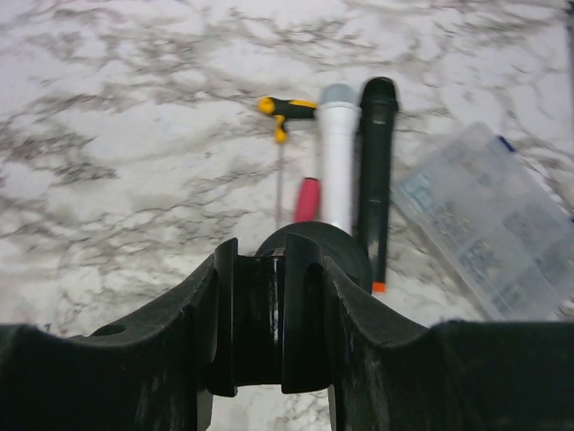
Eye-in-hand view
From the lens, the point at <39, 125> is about 401 mm away.
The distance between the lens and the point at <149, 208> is 388 mm.
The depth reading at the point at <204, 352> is 107 mm.
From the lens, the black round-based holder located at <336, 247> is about 318 mm away.
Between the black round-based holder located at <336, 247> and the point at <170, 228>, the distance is 186 mm.
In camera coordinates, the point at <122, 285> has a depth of 368 mm.
